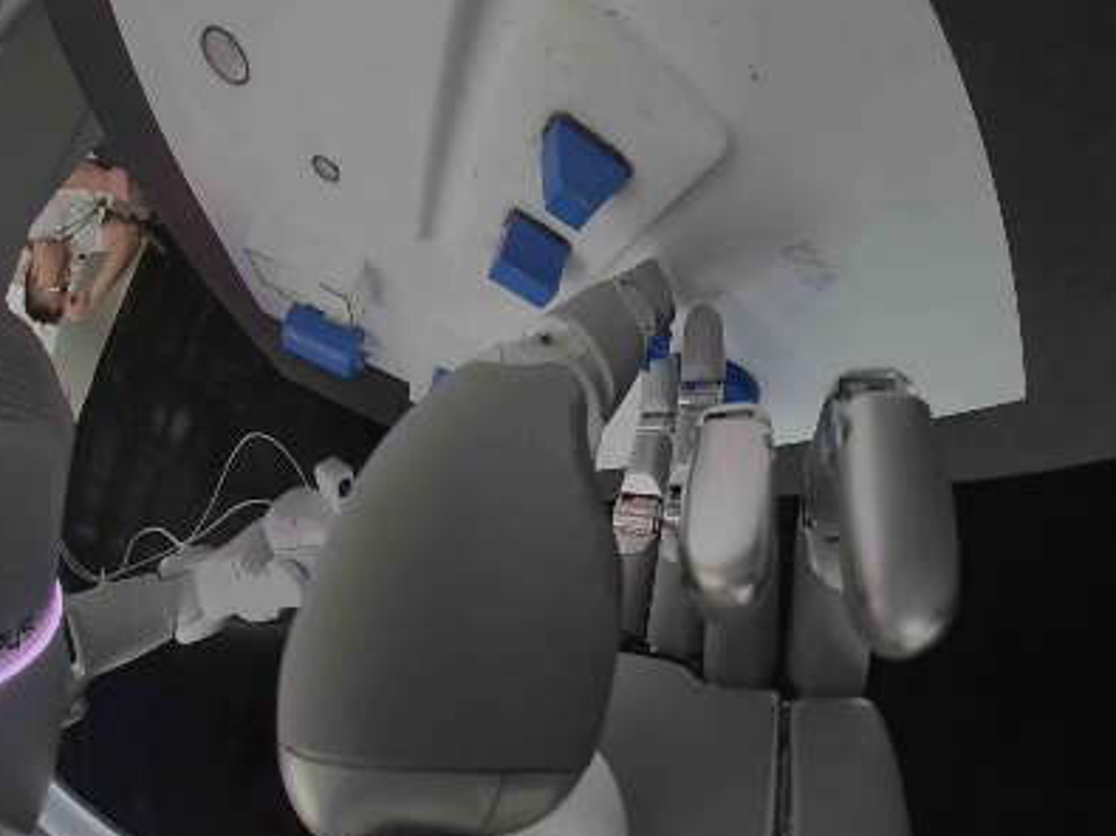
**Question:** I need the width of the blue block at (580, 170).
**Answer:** around 19 mm

